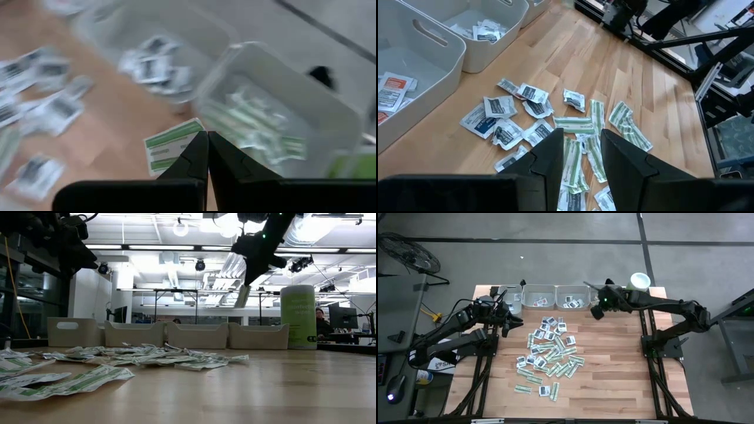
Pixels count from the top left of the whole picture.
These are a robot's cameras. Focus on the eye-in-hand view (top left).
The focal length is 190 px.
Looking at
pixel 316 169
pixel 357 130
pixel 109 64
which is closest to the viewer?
pixel 357 130

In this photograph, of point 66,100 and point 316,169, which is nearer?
point 316,169

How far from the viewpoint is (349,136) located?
24.7 cm

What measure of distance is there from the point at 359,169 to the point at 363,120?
0.065 m

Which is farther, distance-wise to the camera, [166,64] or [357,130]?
[166,64]

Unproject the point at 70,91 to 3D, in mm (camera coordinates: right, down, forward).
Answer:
(-192, -22, 301)

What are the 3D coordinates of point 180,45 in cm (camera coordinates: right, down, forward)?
(-1.9, -11.0, 34.4)

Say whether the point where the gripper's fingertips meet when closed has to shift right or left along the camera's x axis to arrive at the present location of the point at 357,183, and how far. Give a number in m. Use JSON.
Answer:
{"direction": "right", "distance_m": 0.020}

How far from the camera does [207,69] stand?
33.1cm

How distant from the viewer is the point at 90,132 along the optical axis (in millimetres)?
287

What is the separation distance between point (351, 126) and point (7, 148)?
478 mm

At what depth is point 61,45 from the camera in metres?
0.328

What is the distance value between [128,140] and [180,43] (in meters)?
0.190

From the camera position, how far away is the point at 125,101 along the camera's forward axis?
0.307 m

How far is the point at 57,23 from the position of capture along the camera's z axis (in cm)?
34.0

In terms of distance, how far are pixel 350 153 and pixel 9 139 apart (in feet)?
1.511

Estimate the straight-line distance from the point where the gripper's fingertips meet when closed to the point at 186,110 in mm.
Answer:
200

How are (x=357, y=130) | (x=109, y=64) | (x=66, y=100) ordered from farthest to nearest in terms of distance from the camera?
(x=109, y=64)
(x=66, y=100)
(x=357, y=130)

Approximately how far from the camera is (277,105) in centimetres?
31.4

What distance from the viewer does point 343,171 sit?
222 mm

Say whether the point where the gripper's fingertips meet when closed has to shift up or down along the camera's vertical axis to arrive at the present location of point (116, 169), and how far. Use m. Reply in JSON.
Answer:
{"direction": "down", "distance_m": 0.074}

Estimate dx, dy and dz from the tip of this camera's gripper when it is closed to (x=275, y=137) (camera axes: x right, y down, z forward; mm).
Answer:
(114, 28, 170)

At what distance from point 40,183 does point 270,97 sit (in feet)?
1.199

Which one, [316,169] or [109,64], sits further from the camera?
[109,64]

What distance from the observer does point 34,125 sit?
0.281 meters

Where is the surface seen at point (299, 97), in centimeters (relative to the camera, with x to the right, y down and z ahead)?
(16.4, -1.2, 28.7)
